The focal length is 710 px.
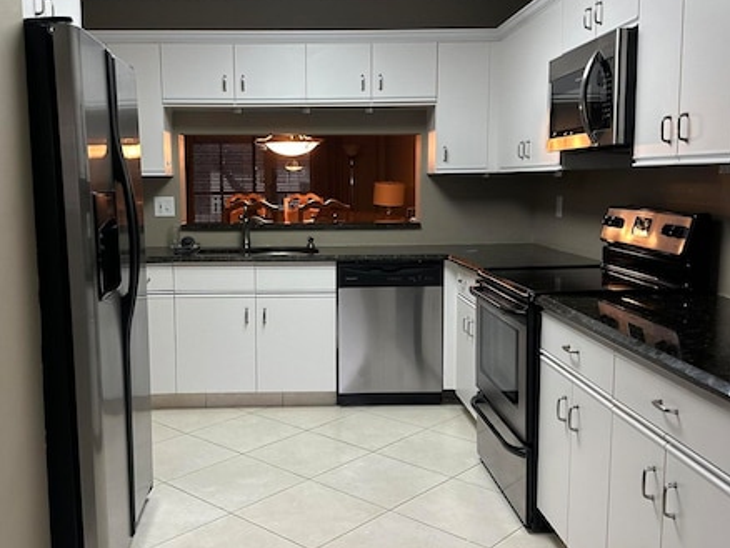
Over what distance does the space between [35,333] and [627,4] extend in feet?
7.68

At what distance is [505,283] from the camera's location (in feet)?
9.68

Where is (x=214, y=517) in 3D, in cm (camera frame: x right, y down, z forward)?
(-61, 97, 280)

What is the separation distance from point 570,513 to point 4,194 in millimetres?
1983

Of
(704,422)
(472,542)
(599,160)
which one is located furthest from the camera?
(599,160)

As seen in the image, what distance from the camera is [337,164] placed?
15.4 ft

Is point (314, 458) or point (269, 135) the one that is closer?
point (314, 458)

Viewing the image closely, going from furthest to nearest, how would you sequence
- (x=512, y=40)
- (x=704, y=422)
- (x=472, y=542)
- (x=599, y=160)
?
(x=512, y=40) > (x=599, y=160) > (x=472, y=542) > (x=704, y=422)

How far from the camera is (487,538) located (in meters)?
2.69

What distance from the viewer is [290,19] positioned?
4401 millimetres

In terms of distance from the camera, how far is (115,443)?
2.25m

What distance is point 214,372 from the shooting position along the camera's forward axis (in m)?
4.11

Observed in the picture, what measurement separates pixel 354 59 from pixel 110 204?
96.1 inches

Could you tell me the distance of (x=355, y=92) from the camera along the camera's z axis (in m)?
4.26

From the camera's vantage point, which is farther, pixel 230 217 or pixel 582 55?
pixel 230 217

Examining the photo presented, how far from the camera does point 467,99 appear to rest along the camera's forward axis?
14.3 ft

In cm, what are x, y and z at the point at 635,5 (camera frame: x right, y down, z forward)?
(97, -96, 262)

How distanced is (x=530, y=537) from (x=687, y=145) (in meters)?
1.50

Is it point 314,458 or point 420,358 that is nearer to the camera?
point 314,458

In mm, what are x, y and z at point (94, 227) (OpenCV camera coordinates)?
(-782, -135, 1982)

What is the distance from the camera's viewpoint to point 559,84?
329 cm

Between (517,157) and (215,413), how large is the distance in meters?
2.25

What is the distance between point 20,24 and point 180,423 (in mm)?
2563
